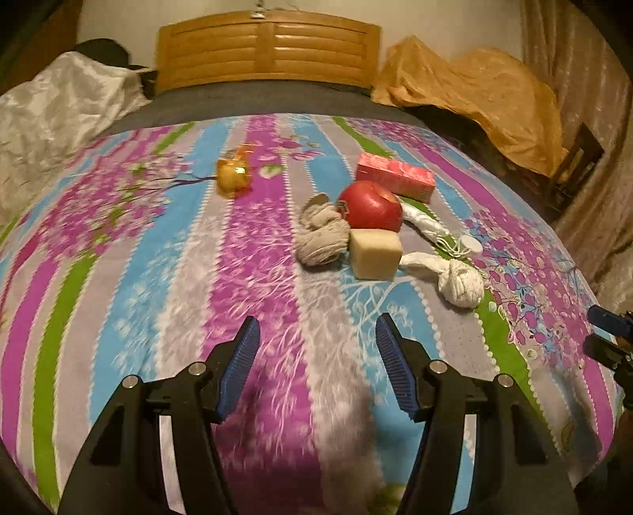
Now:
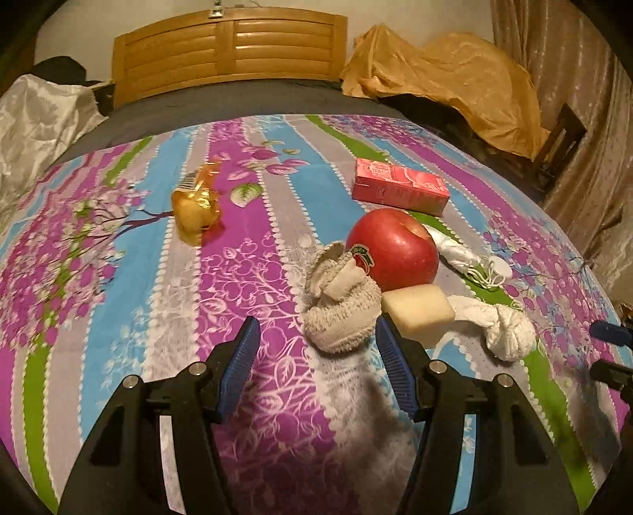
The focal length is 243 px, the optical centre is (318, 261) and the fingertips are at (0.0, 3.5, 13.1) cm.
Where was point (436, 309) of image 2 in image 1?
[387, 243]
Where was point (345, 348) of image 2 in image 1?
[318, 259]
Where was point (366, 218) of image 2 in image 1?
[350, 186]
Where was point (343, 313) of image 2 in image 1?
[319, 233]
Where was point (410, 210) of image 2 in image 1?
[401, 196]
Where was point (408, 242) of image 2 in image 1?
[377, 201]
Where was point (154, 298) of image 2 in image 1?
[194, 226]
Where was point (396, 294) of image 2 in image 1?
[360, 230]
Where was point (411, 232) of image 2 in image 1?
[381, 196]
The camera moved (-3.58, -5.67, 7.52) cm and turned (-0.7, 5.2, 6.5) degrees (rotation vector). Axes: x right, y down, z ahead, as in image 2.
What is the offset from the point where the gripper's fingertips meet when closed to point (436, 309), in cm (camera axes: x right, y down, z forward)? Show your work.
Same point in image 1: (387, 243)
Lens distortion: too large to triangulate
Estimated depth ~ 14.2 cm
Right of the camera ~ 7.6 cm
Down from the camera ~ 3.1 cm
Offset = (right, down, depth) - fingertips = (7.6, 3.1, 14.2) - (0.0, 3.5, 13.1) = (7.6, -0.4, 1.1) cm
Would closing now pinch that exact spot? no
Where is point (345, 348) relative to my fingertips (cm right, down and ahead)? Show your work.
Same point in image 1: (318, 259)
Lens distortion: small
Corrected for the turn = (318, 259) rotated by (0.7, -5.2, -6.5) degrees = (296, 257)
Disparity in y = 257 - 348 = -91 px
Pixels from centre = 257 - 261 = -4 px
Depth = (focal length * move down - pixels from centre * move ahead) / disparity = (243 * (-5.67) - (-4) * 7.52) / (-91) = (-1377.81 - (-30.08)) / (-91) = -1347.73 / (-91) = 14.8 cm
Right of the camera ~ 1.7 cm
Down from the camera ~ 5.5 cm
Offset = (right, down, depth) - fingertips = (1.7, 5.5, 14.8) - (0.0, 3.5, 13.1) = (1.7, 2.0, 1.7) cm
Would closing now pinch that exact spot? no
